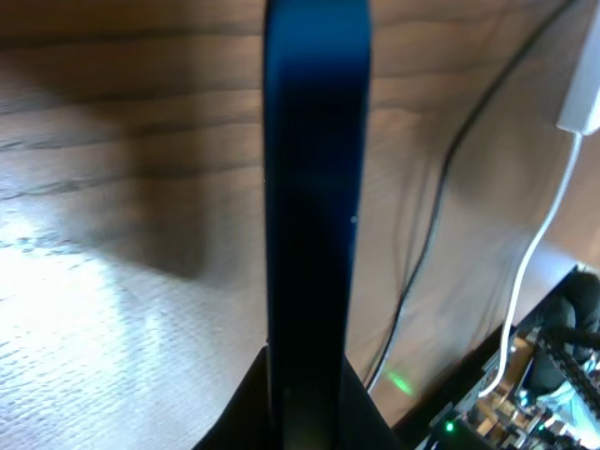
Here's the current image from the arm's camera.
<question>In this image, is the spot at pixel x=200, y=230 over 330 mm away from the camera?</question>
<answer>no</answer>
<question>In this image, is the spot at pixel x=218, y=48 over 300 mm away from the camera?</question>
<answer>no</answer>
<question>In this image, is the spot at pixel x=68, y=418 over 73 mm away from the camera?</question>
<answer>yes</answer>
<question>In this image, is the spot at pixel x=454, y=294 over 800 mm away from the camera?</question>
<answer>no</answer>
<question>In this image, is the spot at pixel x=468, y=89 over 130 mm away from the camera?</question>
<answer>yes</answer>
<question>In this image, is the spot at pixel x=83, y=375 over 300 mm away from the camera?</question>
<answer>no</answer>
